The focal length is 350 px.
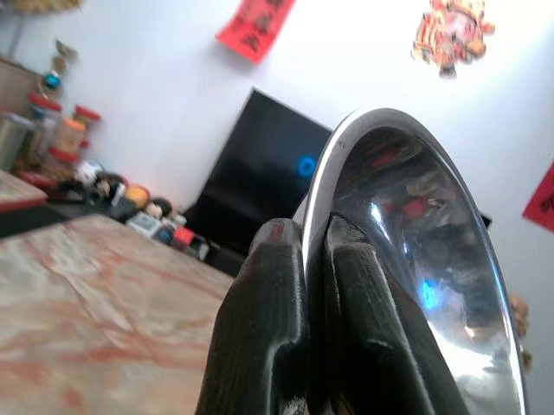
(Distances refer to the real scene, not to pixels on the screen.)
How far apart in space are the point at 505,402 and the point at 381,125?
162 mm

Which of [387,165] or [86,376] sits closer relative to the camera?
[387,165]

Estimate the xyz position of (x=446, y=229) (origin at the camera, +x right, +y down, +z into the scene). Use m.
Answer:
(0.099, 0.012, 0.209)

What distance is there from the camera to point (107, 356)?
1.396ft

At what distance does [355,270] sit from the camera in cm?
6.7

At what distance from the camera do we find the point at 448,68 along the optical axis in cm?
134.8

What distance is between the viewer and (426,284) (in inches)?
8.32

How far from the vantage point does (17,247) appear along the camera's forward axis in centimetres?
55.3

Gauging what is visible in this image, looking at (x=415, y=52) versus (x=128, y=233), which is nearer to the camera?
(x=128, y=233)

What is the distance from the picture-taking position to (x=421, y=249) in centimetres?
21.0

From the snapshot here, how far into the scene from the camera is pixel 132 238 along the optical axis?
0.847 meters

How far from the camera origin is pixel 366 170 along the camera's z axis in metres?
0.167

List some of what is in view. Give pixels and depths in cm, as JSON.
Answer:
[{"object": "bowl", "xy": [416, 259], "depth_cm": 20.9}]

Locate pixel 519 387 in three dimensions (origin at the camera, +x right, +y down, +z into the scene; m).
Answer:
(0.127, 0.095, 0.187)

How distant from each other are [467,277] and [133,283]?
562 mm

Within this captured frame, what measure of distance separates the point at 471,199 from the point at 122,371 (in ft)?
1.357

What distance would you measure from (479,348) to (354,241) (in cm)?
17.2

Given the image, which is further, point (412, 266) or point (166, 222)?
point (166, 222)
